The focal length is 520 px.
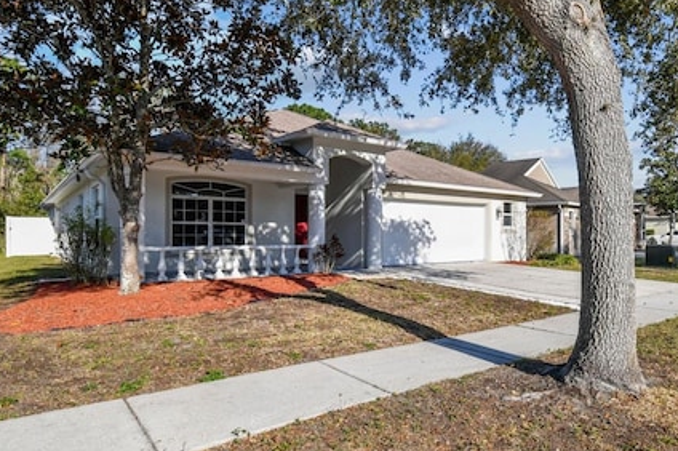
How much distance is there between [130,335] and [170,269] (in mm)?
6025

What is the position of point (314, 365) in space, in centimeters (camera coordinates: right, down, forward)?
(-27, 163, 607)

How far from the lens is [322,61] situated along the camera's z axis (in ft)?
29.9

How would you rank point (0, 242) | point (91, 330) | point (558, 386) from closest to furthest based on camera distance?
point (558, 386)
point (91, 330)
point (0, 242)

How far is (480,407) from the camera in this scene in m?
4.53

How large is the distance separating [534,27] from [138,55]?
7.50 m

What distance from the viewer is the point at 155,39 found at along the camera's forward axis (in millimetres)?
9826

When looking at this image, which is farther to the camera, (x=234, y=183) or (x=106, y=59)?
(x=234, y=183)

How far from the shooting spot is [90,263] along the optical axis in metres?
12.1

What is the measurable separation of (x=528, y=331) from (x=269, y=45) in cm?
680

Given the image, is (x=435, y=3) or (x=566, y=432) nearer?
(x=566, y=432)

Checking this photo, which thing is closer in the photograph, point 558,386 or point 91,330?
point 558,386

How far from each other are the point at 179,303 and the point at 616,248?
24.7 feet

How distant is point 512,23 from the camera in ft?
27.2

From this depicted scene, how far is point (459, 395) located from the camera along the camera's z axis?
15.8 ft

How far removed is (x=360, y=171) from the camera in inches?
612

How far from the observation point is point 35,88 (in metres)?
8.91

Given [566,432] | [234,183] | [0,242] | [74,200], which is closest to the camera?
[566,432]

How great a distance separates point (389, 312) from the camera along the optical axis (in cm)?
886

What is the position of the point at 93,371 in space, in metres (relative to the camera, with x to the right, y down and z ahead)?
(-2.64, 1.60, 5.92)

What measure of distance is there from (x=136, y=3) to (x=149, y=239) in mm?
5509

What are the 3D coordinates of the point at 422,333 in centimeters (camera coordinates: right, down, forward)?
(126, 160, 755)

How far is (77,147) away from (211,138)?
2328 mm
